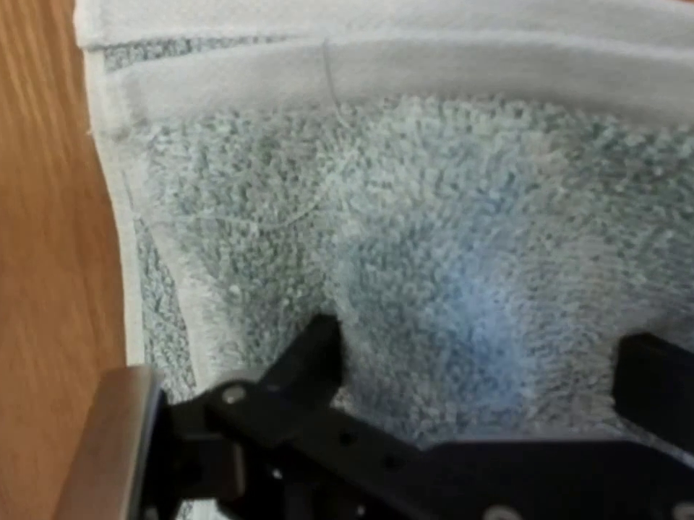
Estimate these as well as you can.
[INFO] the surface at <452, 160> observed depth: 12.5cm.
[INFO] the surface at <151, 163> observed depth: 14.6cm.
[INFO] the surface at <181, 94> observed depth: 14.0cm.
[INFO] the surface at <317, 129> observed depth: 13.7cm.
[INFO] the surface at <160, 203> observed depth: 14.9cm.
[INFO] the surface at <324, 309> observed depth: 14.9cm.
